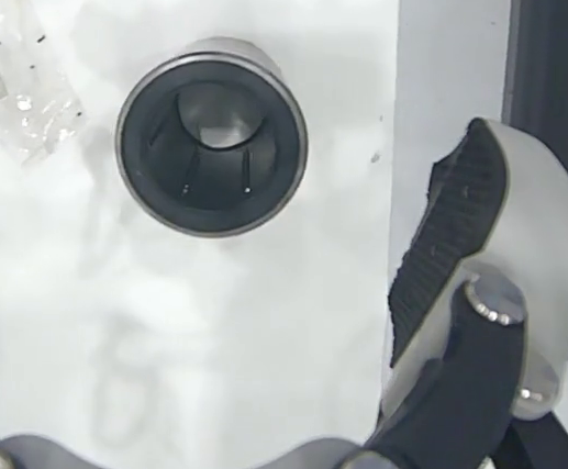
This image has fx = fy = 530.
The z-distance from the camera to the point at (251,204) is 145 mm.
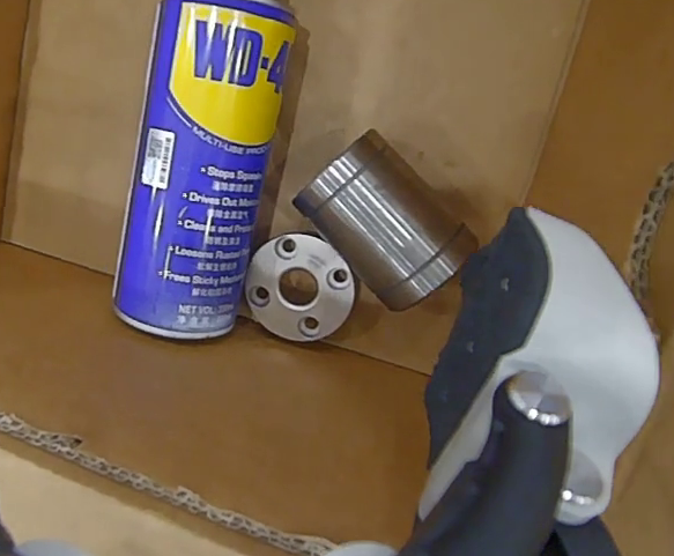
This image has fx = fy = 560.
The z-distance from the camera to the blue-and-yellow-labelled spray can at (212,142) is 230 mm.
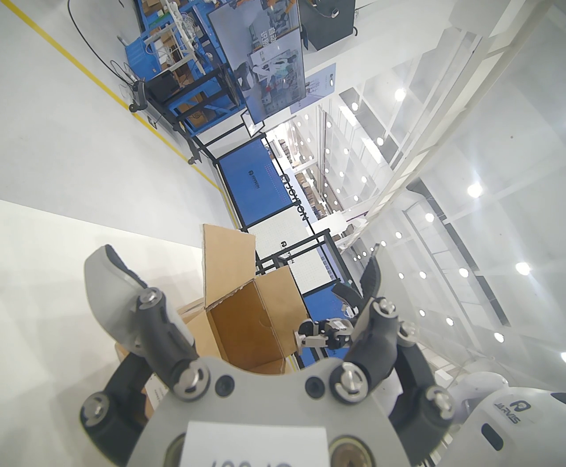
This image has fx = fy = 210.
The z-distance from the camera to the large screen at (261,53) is 2031 mm.
